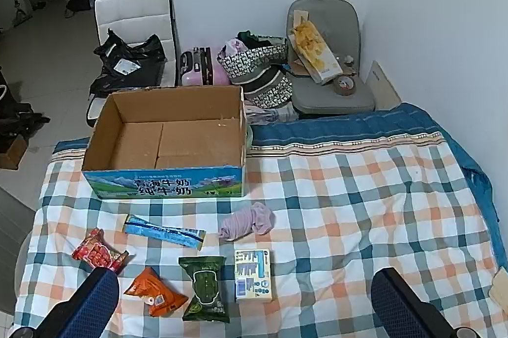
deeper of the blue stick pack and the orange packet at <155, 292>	The blue stick pack.
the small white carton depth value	20 inches.
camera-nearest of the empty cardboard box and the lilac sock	The lilac sock.
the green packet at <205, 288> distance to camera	19 inches.
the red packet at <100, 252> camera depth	21 inches.
